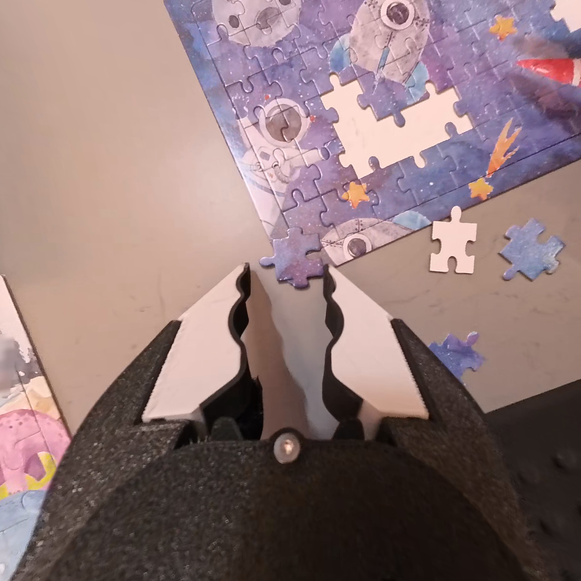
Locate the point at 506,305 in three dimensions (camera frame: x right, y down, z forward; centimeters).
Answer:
(13.7, 0.9, 15.4)

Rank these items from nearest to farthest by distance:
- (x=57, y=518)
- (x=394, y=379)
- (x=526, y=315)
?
(x=57, y=518) → (x=394, y=379) → (x=526, y=315)

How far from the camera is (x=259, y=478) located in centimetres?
4.7

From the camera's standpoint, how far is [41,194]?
0.16 metres

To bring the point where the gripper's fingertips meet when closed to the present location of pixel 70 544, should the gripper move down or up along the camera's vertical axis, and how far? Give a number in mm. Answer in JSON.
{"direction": "down", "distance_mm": 58}

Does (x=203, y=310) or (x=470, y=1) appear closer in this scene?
(x=203, y=310)

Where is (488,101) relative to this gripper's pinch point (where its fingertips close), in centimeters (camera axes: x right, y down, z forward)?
(12.8, -10.8, 0.5)

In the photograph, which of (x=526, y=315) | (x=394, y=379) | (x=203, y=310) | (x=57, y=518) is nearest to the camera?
(x=57, y=518)

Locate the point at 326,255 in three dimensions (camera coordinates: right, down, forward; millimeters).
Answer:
(24, -22, 158)

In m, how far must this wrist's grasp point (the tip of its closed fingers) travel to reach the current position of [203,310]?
0.07

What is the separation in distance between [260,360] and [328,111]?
169 mm

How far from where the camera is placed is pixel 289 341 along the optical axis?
157 mm

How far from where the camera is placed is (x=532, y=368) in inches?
6.02

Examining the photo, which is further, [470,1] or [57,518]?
[470,1]

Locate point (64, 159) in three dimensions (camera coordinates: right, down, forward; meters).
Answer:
(-0.153, -0.089, 0.164)

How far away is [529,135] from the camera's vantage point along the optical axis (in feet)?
0.51

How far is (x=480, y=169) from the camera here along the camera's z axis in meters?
0.16

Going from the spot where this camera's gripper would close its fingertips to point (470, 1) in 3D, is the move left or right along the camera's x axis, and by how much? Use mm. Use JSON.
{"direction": "right", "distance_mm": 119}

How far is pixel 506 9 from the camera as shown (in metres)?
0.16

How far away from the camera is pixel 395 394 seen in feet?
0.22

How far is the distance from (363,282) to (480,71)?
157mm

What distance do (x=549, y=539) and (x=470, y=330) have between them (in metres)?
0.11

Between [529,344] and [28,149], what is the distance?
0.35 meters

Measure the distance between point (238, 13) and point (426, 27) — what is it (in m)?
0.12

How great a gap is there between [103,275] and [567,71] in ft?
1.08

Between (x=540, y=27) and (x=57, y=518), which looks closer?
(x=57, y=518)

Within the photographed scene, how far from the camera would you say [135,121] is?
0.16m
